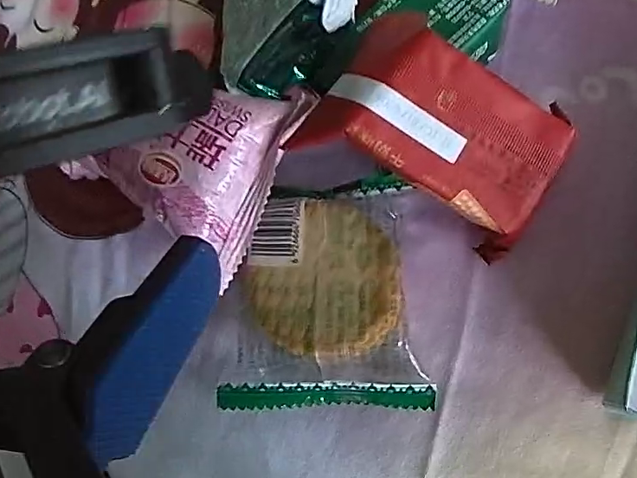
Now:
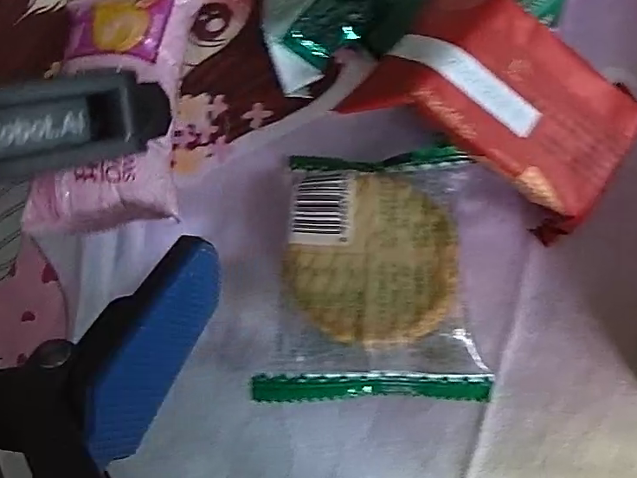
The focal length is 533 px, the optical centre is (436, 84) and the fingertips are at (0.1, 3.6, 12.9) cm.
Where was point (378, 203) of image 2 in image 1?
[326, 227]
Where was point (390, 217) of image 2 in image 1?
[337, 240]
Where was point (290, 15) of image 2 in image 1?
[242, 60]
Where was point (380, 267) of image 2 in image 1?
[328, 285]
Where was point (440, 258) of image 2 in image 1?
[382, 277]
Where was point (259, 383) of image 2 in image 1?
[223, 392]
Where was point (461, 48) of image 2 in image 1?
[388, 84]
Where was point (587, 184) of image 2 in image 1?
[520, 202]
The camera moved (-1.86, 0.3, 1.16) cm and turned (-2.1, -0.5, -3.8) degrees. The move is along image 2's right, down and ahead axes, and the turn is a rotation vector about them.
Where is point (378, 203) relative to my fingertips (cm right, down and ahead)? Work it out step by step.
Match in image 1: (326, 227)
Lens distortion: small
Without the rotation = (326, 227) rotated by (2.1, 0.5, 3.8) degrees = (323, 199)
Shift in x = 323 − 378 = -55 px
Pixels from centre = 323 − 436 = -113 px
Depth = (focal length × move right − pixels from centre × move ahead) / shift = (533 × (-1.86) − (-113) × 1.16) / (-55) = (-991.38 − (-131.08)) / (-55) = -860.3 / (-55) = 15.6 cm
Right of the camera = (x − centre x) × depth / focal length = (378 − 436) × 15.6 / 533 = -1.7 cm
Down from the camera = (y − centre y) × depth / focal length = (203 − 84) × 15.6 / 533 = 3.5 cm
Offset = (right, down, depth) − fingertips = (-1.7, 3.5, 15.6) − (0.1, 3.6, 12.9) = (-1.8, -0.1, 2.7) cm
Between the fingers? no
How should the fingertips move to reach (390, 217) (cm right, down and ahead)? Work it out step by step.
Match in image 1: (337, 240)
Lens distortion: small
Without the rotation = (337, 240) rotated by (2.1, 0.5, 3.8) degrees = (333, 212)
Shift in x = 333 − 390 = -57 px
Pixels from centre = 333 − 436 = -103 px
Depth = (focal length × move right − pixels from centre × move ahead) / shift = (533 × (-1.86) − (-103) × 1.16) / (-57) = (-991.38 − (-119.48)) / (-57) = -871.9 / (-57) = 15.3 cm
Right of the camera = (x − centre x) × depth / focal length = (390 − 436) × 15.3 / 533 = -1.3 cm
Down from the camera = (y − centre y) × depth / focal length = (217 − 84) × 15.3 / 533 = 3.8 cm
Offset = (right, down, depth) − fingertips = (-1.3, 3.8, 15.3) − (0.1, 3.6, 12.9) = (-1.4, 0.2, 2.4) cm
Between the fingers? no
